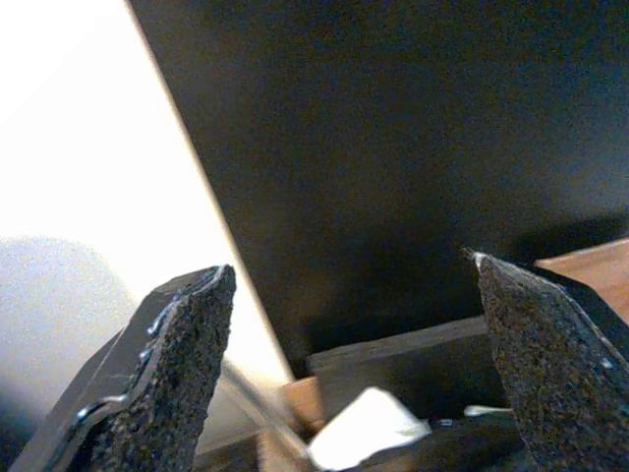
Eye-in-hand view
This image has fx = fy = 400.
How far is the spot at pixel <532, 418> away from the spot at pixel <253, 156>? [m]
Answer:
approx 0.270 m
The spot at pixel <154, 371> and the spot at pixel <171, 87>: which of them is farther from the lens?
Answer:
Looks like the spot at pixel <171, 87>.
When you look at this photo, can you tell me which of the two, the spot at pixel <532, 418> or the spot at pixel <253, 156>, is positioned farther away from the camera that took it?
Answer:
My answer is the spot at pixel <253, 156>.
Can you tell how far the spot at pixel <76, 379> is from the camera? [m]
Answer:
It's about 0.066 m away.
Distance of the spot at pixel <131, 235> from the lens? [m]
Answer:
I'd say 0.426 m.
is the spot at pixel <395, 431> closer than 0.3 m to the camera
Return a boolean.
Answer:
False
How far is the spot at pixel <395, 431> located from the spot at pixel <131, 235>? [m]
Answer:
Straight line: 0.369 m.
What's the length of the vector from the spot at pixel <154, 371> to the spot at pixel <171, 87>? [m]
Answer:
Around 0.256 m, point to point.
